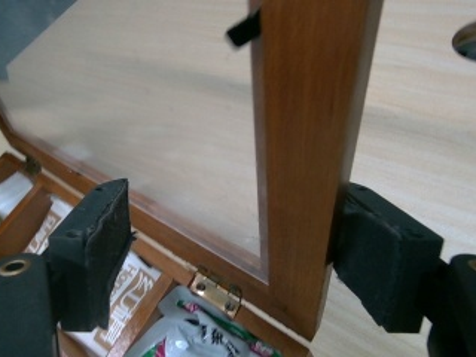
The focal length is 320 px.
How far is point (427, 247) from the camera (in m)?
0.065
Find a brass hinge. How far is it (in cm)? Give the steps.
Position in the image: (222, 293)
Edge pixels: (194, 278), (240, 306)
Size in pixels = √((240 - 194)² + (306 - 278)²) = 54 px
Actual size ≈ 2.4 cm
Depth = focal length · actual size / size in pixels = 320 · 2.4 / 54 = 14.2 cm
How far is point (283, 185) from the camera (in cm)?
7.5
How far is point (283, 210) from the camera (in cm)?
8.0
